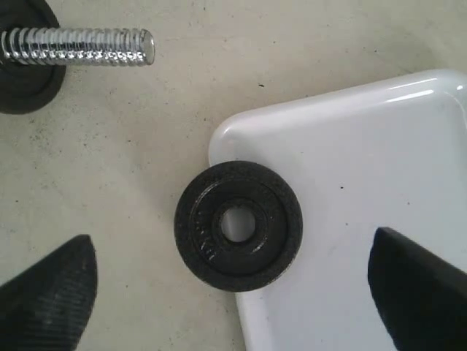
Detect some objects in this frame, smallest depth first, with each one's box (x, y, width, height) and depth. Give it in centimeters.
black weight plate: [174, 161, 128, 131]; 25.3 cm
white plastic tray: [209, 70, 258, 281]; 26.5 cm

